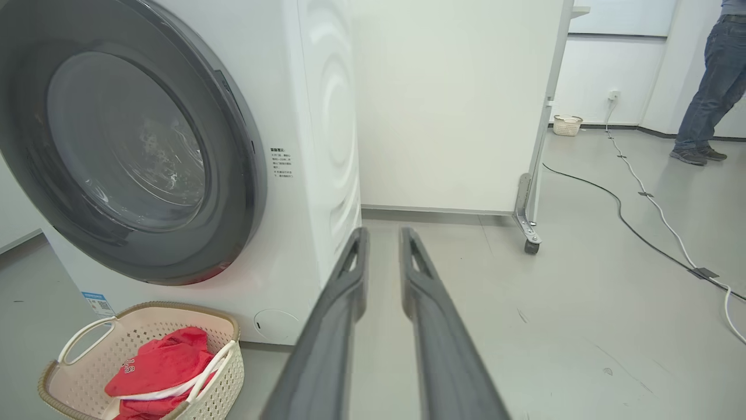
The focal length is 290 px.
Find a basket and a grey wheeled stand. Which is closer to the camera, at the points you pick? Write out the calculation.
Basket: at (73, 381), depth ≈ 47.3 cm
Grey wheeled stand: at (524, 184), depth ≈ 98.6 cm
Depths: 47.3 < 98.6
Answer: basket
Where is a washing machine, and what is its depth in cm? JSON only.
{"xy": [179, 143], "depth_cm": 46.7}
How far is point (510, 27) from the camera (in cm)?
80.5
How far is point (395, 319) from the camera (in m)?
0.73
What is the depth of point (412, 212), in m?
1.28
